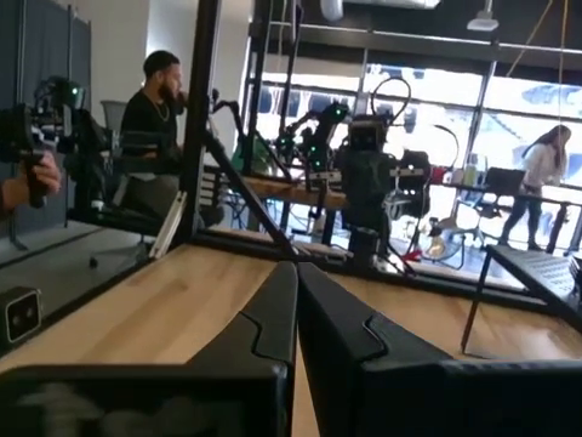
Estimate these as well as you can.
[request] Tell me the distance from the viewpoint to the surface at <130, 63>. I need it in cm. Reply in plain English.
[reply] Depth: 324 cm.
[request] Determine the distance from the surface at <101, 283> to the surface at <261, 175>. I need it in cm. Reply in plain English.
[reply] That's roughly 144 cm.
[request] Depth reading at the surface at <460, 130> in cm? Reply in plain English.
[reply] It's roughly 452 cm from the lens.
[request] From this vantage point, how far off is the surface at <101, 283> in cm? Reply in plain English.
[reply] About 57 cm.
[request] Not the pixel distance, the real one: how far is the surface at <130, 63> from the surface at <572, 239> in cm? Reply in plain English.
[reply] It comes to 470 cm.
